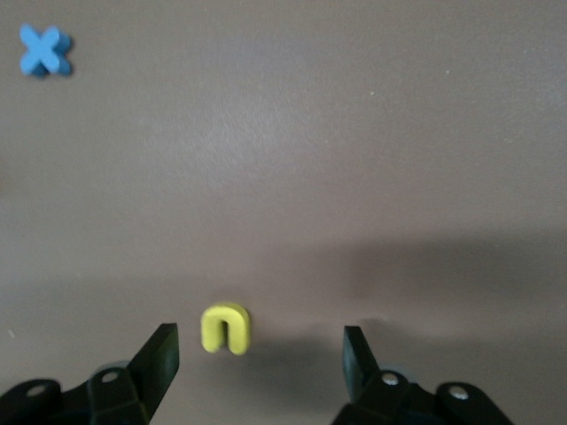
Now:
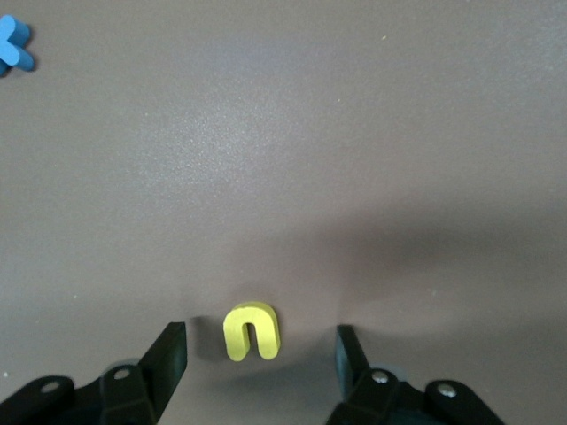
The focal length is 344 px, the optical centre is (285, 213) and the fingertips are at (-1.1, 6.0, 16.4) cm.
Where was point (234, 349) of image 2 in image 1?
[208, 342]
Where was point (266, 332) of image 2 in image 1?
[237, 331]
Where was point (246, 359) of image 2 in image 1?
[220, 351]
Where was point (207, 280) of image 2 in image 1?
[194, 278]
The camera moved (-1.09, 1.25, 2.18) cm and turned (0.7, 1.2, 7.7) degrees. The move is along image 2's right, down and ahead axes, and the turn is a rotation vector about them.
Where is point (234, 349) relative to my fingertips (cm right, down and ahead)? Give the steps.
Same point in image 1: (208, 342)
Lens distortion: small
Corrected for the turn = (208, 342) rotated by (-0.7, -1.2, -7.7) degrees = (218, 357)
Disparity in x = 218 - 234 = -16 px
Pixels from centre = 218 - 285 = -67 px
Depth = (focal length * move right - pixels from centre * move ahead) / disparity = (344 * (-1.09) - (-67) * 2.18) / (-16) = (-374.96 - (-146.06)) / (-16) = -228.9 / (-16) = 14.3 cm
Right of the camera = (x - centre x) * depth / focal length = (234 - 285) * 14.3 / 344 = -2.1 cm
Down from the camera = (y - centre y) * depth / focal length = (349 - 213) * 14.3 / 344 = 5.7 cm
Offset = (right, down, depth) - fingertips = (-2.1, 5.7, 14.3) - (-1.1, 6.0, 16.4) = (-1.0, -0.3, -2.1) cm
Would the fingertips close on that exact spot? yes
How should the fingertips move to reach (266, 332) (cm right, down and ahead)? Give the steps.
Same point in image 1: (237, 331)
Lens distortion: small
Corrected for the turn = (237, 331) rotated by (-0.7, -1.2, -7.7) degrees = (246, 342)
Disparity in x = 246 - 266 = -20 px
Pixels from centre = 246 - 285 = -39 px
Depth = (focal length * move right - pixels from centre * move ahead) / disparity = (344 * (-1.09) - (-39) * 2.18) / (-20) = (-374.96 - (-85.02)) / (-20) = -289.94 / (-20) = 14.5 cm
Right of the camera = (x - centre x) * depth / focal length = (266 - 285) * 14.5 / 344 = -0.8 cm
Down from the camera = (y - centre y) * depth / focal length = (332 - 213) * 14.5 / 344 = 5.0 cm
Offset = (right, down, depth) - fingertips = (-0.8, 5.0, 14.5) - (-1.1, 6.0, 16.4) = (0.3, -1.0, -1.9) cm
Would the fingertips close on that exact spot? maybe
